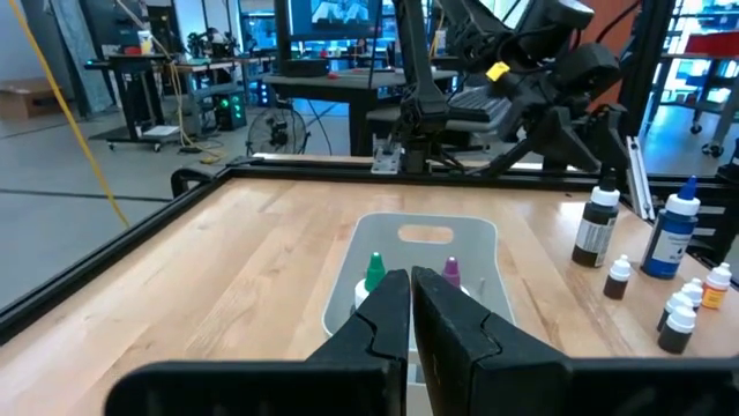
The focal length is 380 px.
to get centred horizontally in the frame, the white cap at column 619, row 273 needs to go left.
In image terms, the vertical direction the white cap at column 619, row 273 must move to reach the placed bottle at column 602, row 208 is up.
